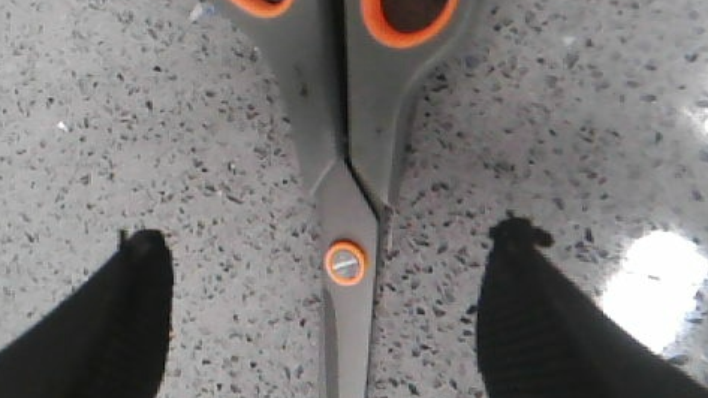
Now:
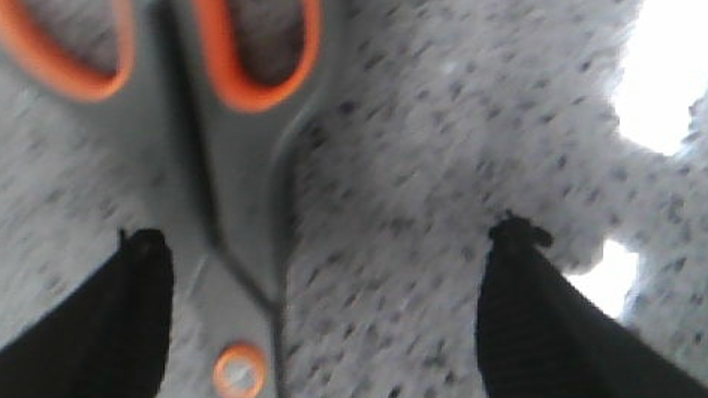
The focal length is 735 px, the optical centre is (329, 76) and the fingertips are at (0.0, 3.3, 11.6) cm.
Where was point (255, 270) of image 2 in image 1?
[371, 182]
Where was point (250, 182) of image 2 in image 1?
[380, 108]
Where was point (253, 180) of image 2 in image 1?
[382, 107]
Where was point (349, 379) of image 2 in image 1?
[435, 289]
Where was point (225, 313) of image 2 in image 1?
[339, 214]
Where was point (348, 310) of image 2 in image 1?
[444, 231]
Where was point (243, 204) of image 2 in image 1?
[371, 125]
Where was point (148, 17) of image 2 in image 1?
out of view
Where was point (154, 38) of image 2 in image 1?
out of view
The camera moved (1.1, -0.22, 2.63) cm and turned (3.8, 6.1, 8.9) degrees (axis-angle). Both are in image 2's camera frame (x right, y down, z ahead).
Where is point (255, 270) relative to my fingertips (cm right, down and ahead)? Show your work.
Same point in image 1: (371, 182)
Lens distortion: small
With the camera's turn undone = (371, 182) rotated by (-3.8, -6.1, -8.9) degrees = (313, 230)
Disparity in x = 313 - 255 = 58 px
Pixels from centre = 313 - 329 = -16 px
Depth = (focal length * move right - pixels from centre * move ahead) / disparity = (735 * 1.1 - (-16) * 2.63) / 58 = (808.5 - (-42.08)) / 58 = 850.58 / 58 = 14.7 cm
Right of the camera = (x - centre x) * depth / focal length = (255 - 329) * 14.7 / 735 = -1.5 cm
Down from the camera = (y - centre y) * depth / focal length = (270 - 76) * 14.7 / 735 = 3.9 cm
From the fingertips = (right, down, depth) - fingertips = (-1.5, 3.9, 14.7) - (0.0, 3.3, 11.6) = (-1.5, 0.6, 3.1) cm
Would the fingertips close on that exact spot? no
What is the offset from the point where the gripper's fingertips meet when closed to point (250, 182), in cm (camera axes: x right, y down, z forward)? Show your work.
Same point in image 1: (380, 108)
Lens distortion: small
With the camera's turn undone = (380, 108) rotated by (-3.8, -6.1, -8.9) degrees = (310, 155)
Disparity in x = 310 - 250 = 60 px
Pixels from centre = 310 - 329 = -19 px
Depth = (focal length * move right - pixels from centre * move ahead) / disparity = (735 * 1.1 - (-19) * 2.63) / 60 = (808.5 - (-49.97)) / 60 = 858.47 / 60 = 14.3 cm
Right of the camera = (x - centre x) * depth / focal length = (250 - 329) * 14.3 / 735 = -1.5 cm
Down from the camera = (y - centre y) * depth / focal length = (182 - 76) * 14.3 / 735 = 2.1 cm
From the fingertips = (right, down, depth) - fingertips = (-1.5, 2.1, 14.3) - (0.0, 3.3, 11.6) = (-1.5, -1.2, 2.7) cm
Would the fingertips close on that exact spot? no
